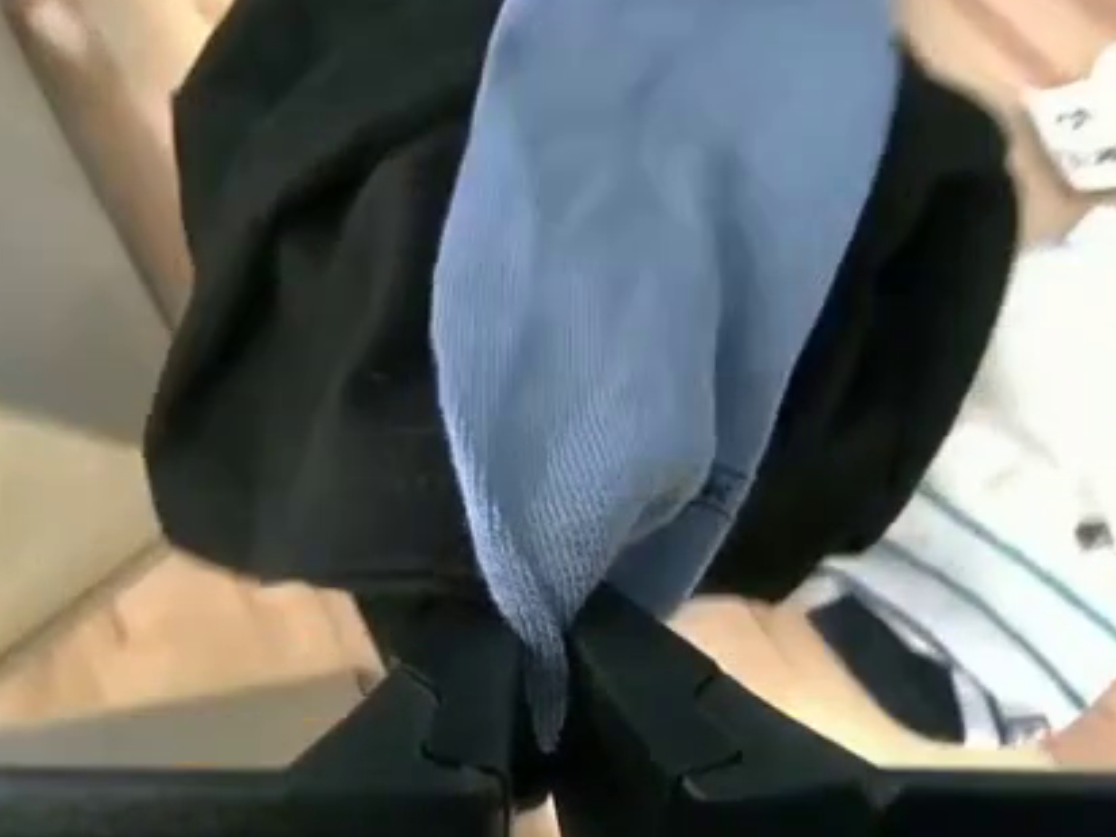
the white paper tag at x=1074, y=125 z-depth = 25 cm
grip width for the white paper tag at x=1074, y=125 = 2 cm
